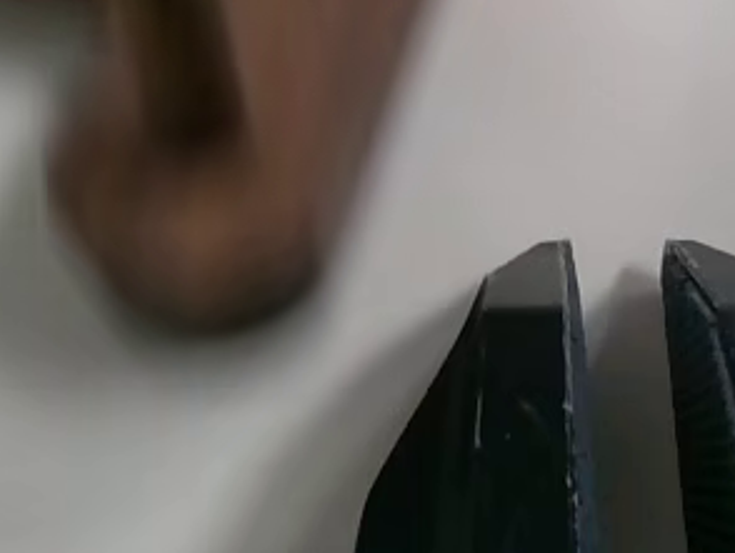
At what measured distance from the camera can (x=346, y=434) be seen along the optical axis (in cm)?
9.6

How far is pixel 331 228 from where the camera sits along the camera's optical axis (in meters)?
0.099

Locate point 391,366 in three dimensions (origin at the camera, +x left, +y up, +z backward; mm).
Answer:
(-3, -9, -98)

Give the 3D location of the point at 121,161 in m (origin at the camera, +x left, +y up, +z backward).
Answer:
(0.022, 0.011, -0.093)

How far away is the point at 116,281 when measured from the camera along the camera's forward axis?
0.097 m

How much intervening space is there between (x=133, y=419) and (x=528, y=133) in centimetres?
5.1

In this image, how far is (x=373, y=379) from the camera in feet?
0.320

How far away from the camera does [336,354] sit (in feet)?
0.322

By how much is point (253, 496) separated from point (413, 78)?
0.158 ft

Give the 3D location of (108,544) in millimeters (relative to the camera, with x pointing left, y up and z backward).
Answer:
(22, -23, -92)

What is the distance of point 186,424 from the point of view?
0.096 meters

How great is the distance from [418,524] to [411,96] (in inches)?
2.22

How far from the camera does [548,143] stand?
10.9 centimetres

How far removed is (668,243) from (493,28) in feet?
0.120

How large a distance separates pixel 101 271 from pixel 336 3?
35 mm

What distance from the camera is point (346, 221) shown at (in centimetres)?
10.2

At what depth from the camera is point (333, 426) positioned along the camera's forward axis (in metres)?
0.096

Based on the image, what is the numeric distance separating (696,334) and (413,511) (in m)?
0.028
